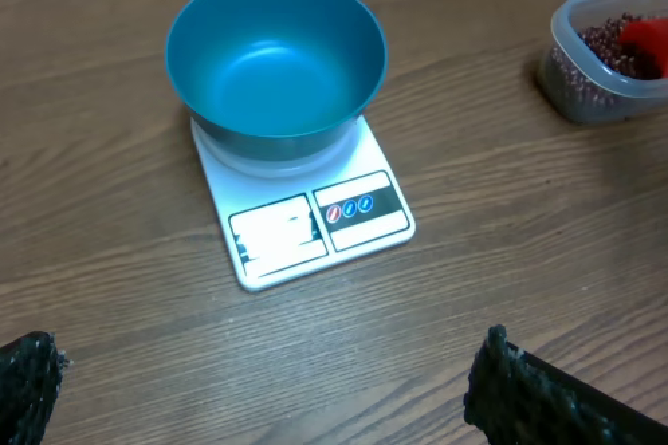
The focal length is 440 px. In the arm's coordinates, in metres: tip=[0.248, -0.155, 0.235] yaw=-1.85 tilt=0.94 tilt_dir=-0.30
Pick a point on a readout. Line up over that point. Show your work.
Readout: at (278, 235)
Spot straight below the gripper: (260, 410)
Gap right in the image ~ 0.011 m
Gap up in the image ~ 0.127 m
Image right, in the arm's axes = (cos(yaw), sin(yaw)) = (cos(-1.85), sin(-1.85)) = (-0.276, -0.961)
Image up, in the arm's axes = (-sin(yaw), cos(yaw)) = (0.961, -0.276)
Move = gap right * image right + gap up * image up = 0.011 * (-0.276, -0.961) + 0.127 * (0.961, -0.276) = (0.119, -0.046) m
Goal = tip + move = (0.248, -0.155) + (0.119, -0.046) = (0.367, -0.201) m
Length of the move = sqrt(0.119**2 + (-0.046)**2) = 0.128 m
Lined up before the move (within 0.02 m)? 0.128 >= 0.02, so no
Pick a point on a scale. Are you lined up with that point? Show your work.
Scale: at (306, 164)
Spot straight below the gripper: (260, 410)
Gap right in the image ~ 0.033 m
Gap up in the image ~ 0.180 m
Image right, in the arm's axes = (cos(yaw), sin(yaw)) = (cos(-1.85), sin(-1.85)) = (-0.276, -0.961)
Image up, in the arm's axes = (-sin(yaw), cos(yaw)) = (0.961, -0.276)
Move = gap right * image right + gap up * image up = 0.033 * (-0.276, -0.961) + 0.180 * (0.961, -0.276) = (0.164, -0.081) m
Goal = tip + move = (0.248, -0.155) + (0.164, -0.081) = (0.412, -0.236) m
Length of the move = sqrt(0.164**2 + (-0.081)**2) = 0.183 m
Lined up (within 0.02 m)? 0.183 >= 0.02, so no
